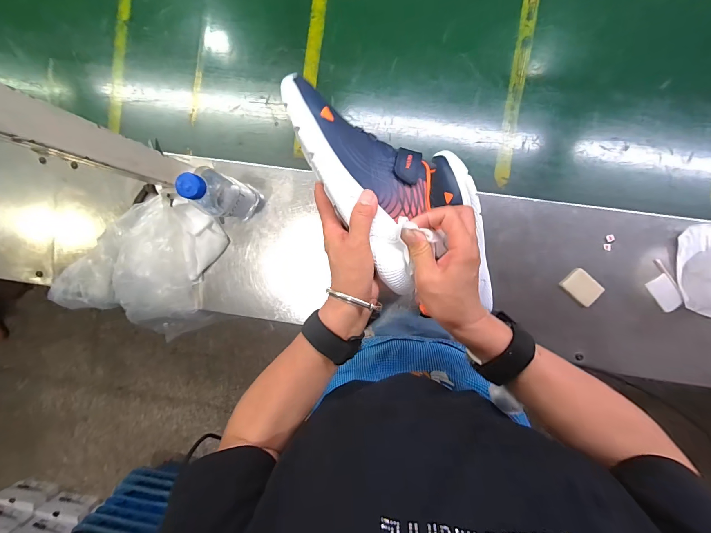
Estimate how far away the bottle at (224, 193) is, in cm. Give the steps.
Edges: (177, 176), (255, 212)
Physical size: about 12.8 cm
Size in the image = sqrt((255 - 177)^2 + (212 - 176)^2) = 86 px
Focal length: about 320 px
Distance from the camera = focal length * physical size / size in the image = 320 * 12.8 / 86 = 47.6 cm
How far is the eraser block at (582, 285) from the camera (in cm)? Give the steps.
Edges: (567, 274), (596, 300)
Physical size: about 6.4 cm
Size in the image = sqrt((596 - 567)^2 + (300 - 274)^2) = 39 px
Distance from the camera = focal length * physical size / size in the image = 320 * 6.4 / 39 = 52.5 cm
